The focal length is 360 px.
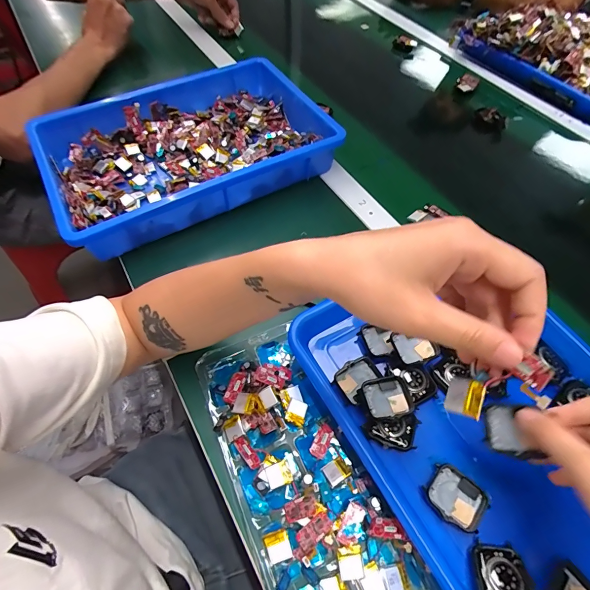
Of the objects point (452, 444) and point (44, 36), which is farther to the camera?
point (44, 36)

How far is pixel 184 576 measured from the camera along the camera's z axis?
384mm

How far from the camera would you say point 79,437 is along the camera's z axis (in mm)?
813

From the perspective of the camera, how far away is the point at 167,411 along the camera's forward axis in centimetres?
84.3

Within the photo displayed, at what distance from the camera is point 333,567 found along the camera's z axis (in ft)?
0.89

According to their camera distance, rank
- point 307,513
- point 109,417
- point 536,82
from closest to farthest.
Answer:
1. point 307,513
2. point 536,82
3. point 109,417

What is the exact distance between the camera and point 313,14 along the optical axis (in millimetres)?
1167

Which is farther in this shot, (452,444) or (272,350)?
(272,350)

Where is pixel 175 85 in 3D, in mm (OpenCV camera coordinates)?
(-181, -319, 546)

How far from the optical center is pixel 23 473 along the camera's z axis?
278 mm

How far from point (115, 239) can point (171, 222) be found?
0.07 meters

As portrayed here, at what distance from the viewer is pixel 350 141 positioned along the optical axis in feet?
5.32

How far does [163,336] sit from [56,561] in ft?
0.50

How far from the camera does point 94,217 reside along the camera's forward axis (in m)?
0.45

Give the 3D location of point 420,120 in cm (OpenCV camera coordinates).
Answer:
(52.7, -73.7, 151.4)

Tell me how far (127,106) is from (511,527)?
659 millimetres

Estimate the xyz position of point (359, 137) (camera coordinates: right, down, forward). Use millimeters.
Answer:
(289, -708, 1614)

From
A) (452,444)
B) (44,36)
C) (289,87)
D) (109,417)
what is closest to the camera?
(452,444)

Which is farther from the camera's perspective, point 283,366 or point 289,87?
point 289,87

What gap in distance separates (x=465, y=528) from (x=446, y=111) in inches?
55.10

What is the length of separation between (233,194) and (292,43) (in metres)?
1.09

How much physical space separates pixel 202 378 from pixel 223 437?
6.1 centimetres

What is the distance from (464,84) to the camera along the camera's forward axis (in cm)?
66.0
